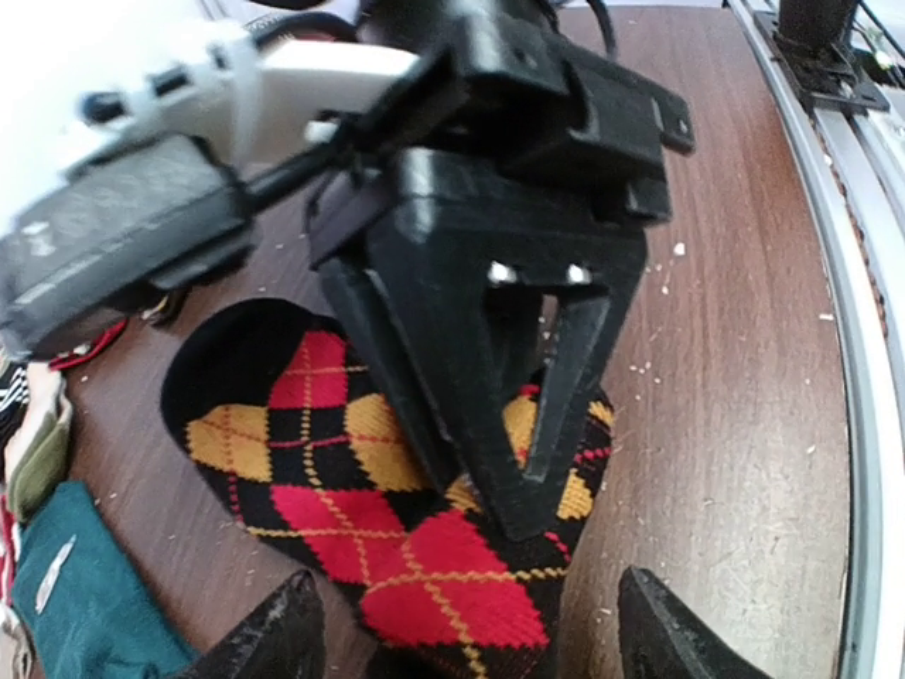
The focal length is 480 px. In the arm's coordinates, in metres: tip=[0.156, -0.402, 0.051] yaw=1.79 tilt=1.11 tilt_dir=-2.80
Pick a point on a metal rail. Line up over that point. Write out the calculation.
Metal rail: pixel (871, 434)
Going straight down, the gripper lands at: (469, 596)
Gap right in the image ≈ 0.131 m
Gap up in the image ≈ 0.035 m
Image right, in the arm's axes = (cos(yaw), sin(yaw)) = (cos(1.79), sin(1.79)) = (-0.217, 0.976)
Image up, in the arm's axes = (-sin(yaw), cos(yaw)) = (-0.976, -0.217)
Move = gap right × image right + gap up × image up = 0.131 × (-0.217, 0.976) + 0.035 × (-0.976, -0.217) = (-0.063, 0.120) m
Goal = tip + move = (0.156, -0.402) + (-0.063, 0.120) = (0.093, -0.282) m
Length of the move = √((-0.063)² + 0.120²) = 0.136 m
Lined up before the move (within 0.02 m)? 0.136 ≥ 0.02, so no
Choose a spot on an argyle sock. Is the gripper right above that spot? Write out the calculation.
Argyle sock: pixel (306, 456)
Going straight down, the gripper lands at: (469, 596)
Gap right in the image ≈ -0.062 m
Gap up in the image ≈ 0.049 m
Image right, in the arm's axes = (cos(yaw), sin(yaw)) = (cos(1.79), sin(1.79)) = (-0.217, 0.976)
Image up, in the arm's axes = (-sin(yaw), cos(yaw)) = (-0.976, -0.217)
Move = gap right × image right + gap up × image up = -0.062 × (-0.217, 0.976) + 0.049 × (-0.976, -0.217) = (-0.034, -0.071) m
Goal = tip + move = (0.156, -0.402) + (-0.034, -0.071) = (0.122, -0.473) m
Length of the move = √((-0.034)² + (-0.071)²) = 0.079 m
Lined up (within 0.02 m)? 0.079 ≥ 0.02, so no
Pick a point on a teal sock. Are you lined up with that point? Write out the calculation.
Teal sock: pixel (95, 623)
Going straight down, the gripper lands at: (469, 596)
Gap right in the image ≈ -0.162 m
Gap up in the image ≈ -0.023 m
Image right, in the arm's axes = (cos(yaw), sin(yaw)) = (cos(1.79), sin(1.79)) = (-0.217, 0.976)
Image up, in the arm's axes = (-sin(yaw), cos(yaw)) = (-0.976, -0.217)
Move = gap right × image right + gap up × image up = -0.162 × (-0.217, 0.976) + (-0.023) × (-0.976, -0.217) = (0.058, -0.153) m
Goal = tip + move = (0.156, -0.402) + (0.058, -0.153) = (0.214, -0.555) m
Length of the move = √(0.058² + (-0.153)²) = 0.164 m
Lined up (within 0.02 m)? 0.164 ≥ 0.02, so no
